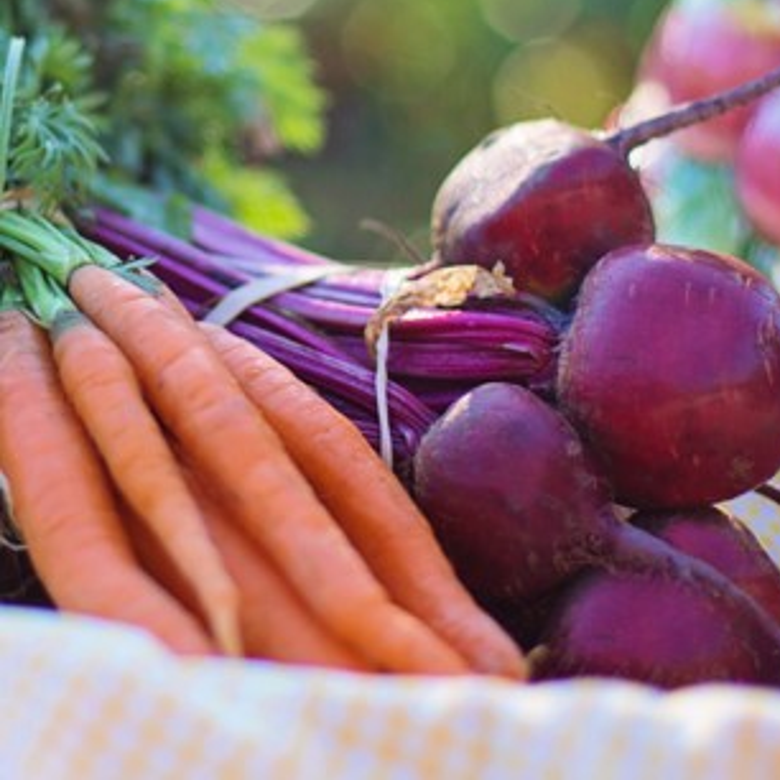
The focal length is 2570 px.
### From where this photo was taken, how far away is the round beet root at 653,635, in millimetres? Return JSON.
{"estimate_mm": 630}

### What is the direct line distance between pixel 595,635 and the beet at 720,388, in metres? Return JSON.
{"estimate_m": 0.070}

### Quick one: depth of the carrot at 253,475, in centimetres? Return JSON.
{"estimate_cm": 62.8}

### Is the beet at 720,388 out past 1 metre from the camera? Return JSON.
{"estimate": false}

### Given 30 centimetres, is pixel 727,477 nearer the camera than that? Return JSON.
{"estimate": false}

